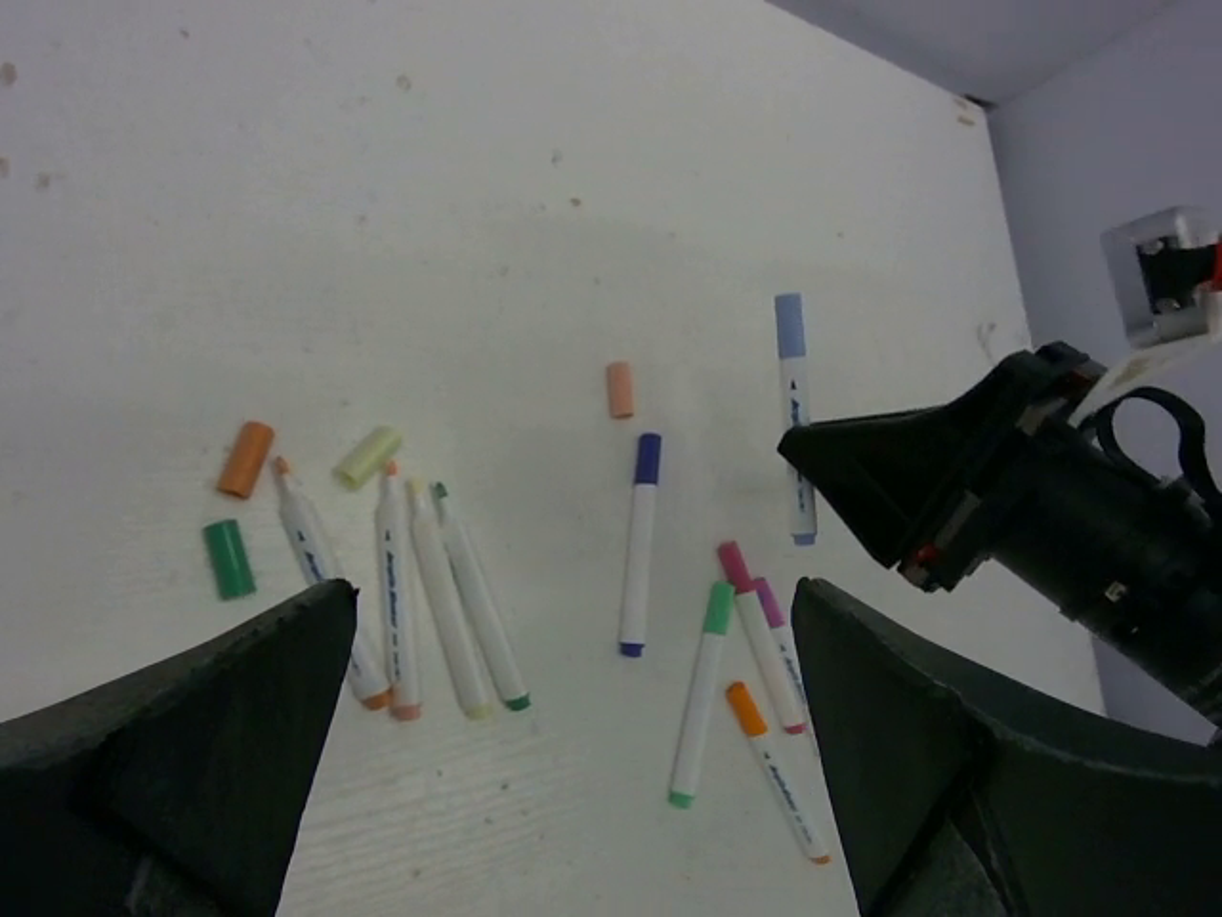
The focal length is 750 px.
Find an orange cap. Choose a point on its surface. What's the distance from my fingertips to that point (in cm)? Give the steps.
Where the fingertips would meet: at (581, 587), depth ≈ 14.8 cm
Orange cap: at (252, 444), depth ≈ 29.8 cm
Forward = object depth - fingertip depth = 29.8 - 14.8 = 15.0 cm
Right of the fingertips ≈ -14.1 cm
Down from the fingertips ≈ -3.3 cm
Distance = √(forward² + right² + down²) = √(15.0² + (-14.1)² + (-3.3)²) = 20.8 cm
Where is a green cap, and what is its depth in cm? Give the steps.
Pixel: (222, 535)
Opposite edges: (218, 521), (239, 597)
Size in the image = √((239 - 218)² + (597 - 521)²) = 79 px
Physical size ≈ 3.1 cm
Distance from the camera = focal length · physical size / size in the image = 750 · 3.1 / 79 = 29.4 cm
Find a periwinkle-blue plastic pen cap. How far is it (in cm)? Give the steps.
Pixel: (791, 333)
Opposite edges: (788, 294), (792, 355)
Size in the image = √((792 - 788)² + (355 - 294)²) = 61 px
Physical size ≈ 3.0 cm
Distance from the camera = focal length · physical size / size in the image = 750 · 3.0 / 61 = 36.9 cm
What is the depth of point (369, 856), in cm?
30.4
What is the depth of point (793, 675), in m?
0.457
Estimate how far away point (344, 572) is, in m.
0.318
